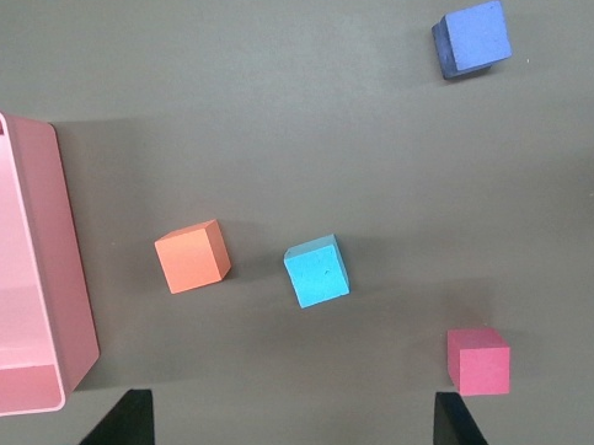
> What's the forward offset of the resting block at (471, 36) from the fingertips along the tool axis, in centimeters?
34.0 centimeters
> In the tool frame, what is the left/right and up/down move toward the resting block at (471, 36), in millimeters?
right 158 millimeters, then up 223 millimeters
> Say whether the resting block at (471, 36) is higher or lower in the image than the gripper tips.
higher
